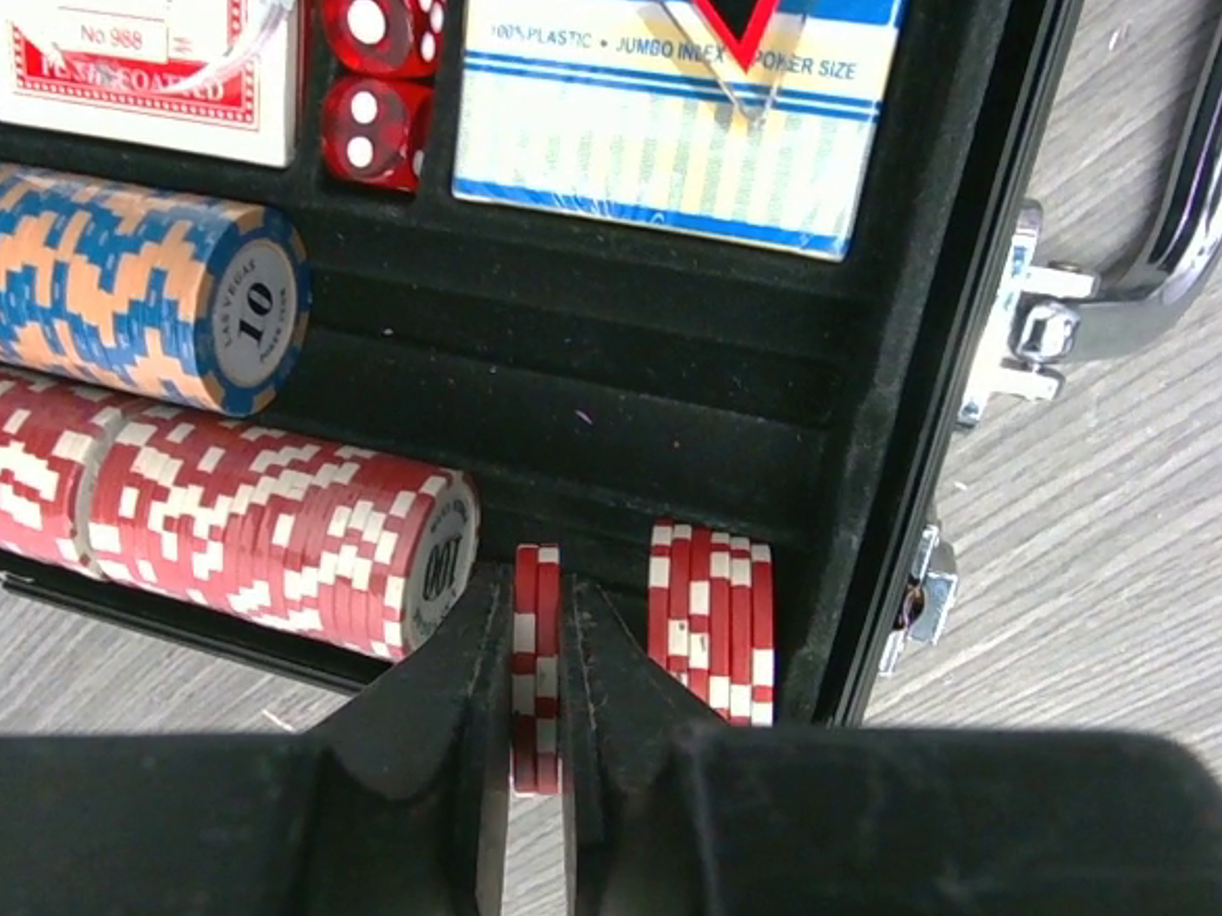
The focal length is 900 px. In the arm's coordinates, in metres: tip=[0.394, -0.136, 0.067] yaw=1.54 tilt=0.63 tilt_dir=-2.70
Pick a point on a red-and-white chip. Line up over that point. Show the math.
Red-and-white chip: at (23, 429)
Where the gripper would land: (587, 516)
Error right in the image: about -0.109 m
Error up in the image: about 0.017 m
Image right, in the arm's axes = (cos(yaw), sin(yaw)) = (cos(1.54), sin(1.54)) = (0.031, 1.000)
Image up, in the arm's axes = (-sin(yaw), cos(yaw)) = (-1.000, 0.031)
Move = error right * image right + error up * image up = -0.109 * (0.031, 1.000) + 0.017 * (-1.000, 0.031) = (-0.020, -0.108) m
Goal = tip + move = (0.394, -0.136) + (-0.020, -0.108) = (0.374, -0.244) m
Distance to move = sqrt((-0.020)^2 + (-0.108)^2) = 0.110 m
Lined up already (within 0.02 m)? 0.110 >= 0.02, so no
